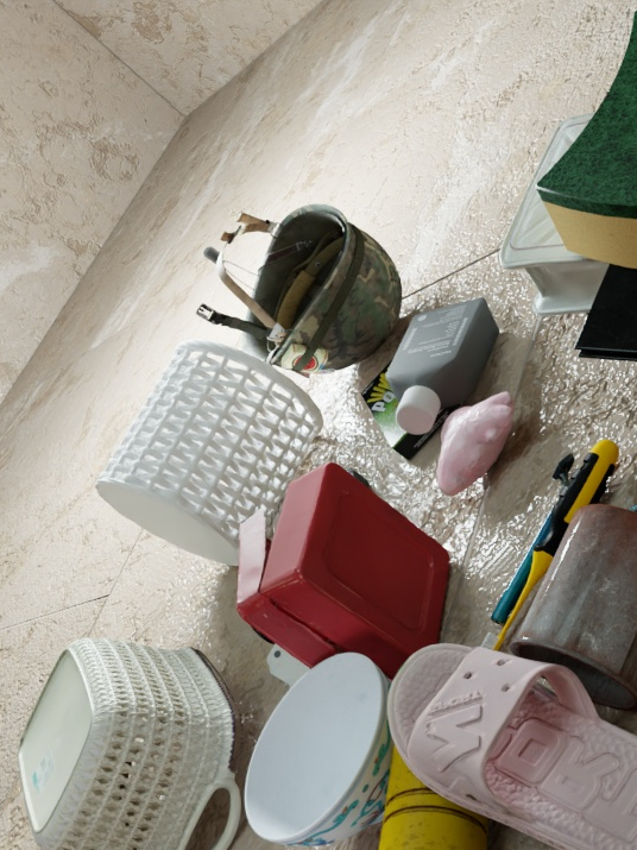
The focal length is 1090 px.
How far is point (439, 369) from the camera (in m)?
1.042
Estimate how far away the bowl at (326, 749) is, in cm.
80.9
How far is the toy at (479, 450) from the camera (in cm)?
97.8
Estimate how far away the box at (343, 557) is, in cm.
88.3
